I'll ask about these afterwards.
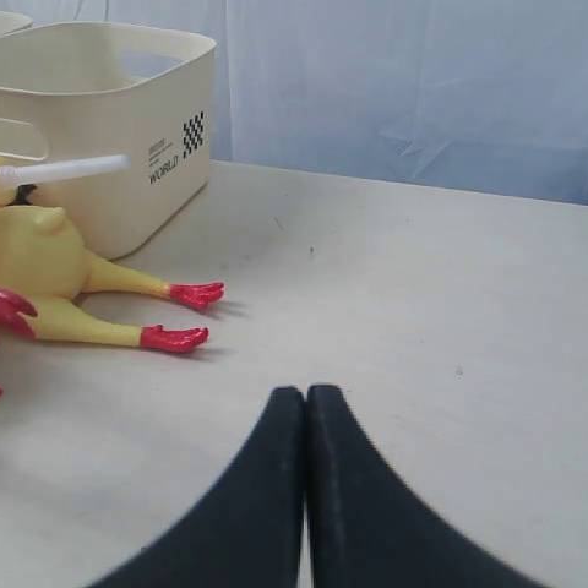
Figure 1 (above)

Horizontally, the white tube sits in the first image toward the left.
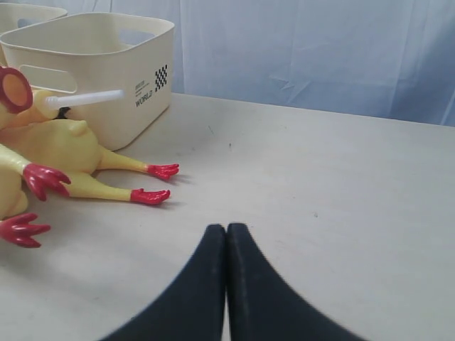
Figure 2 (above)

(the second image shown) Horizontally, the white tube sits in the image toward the left.
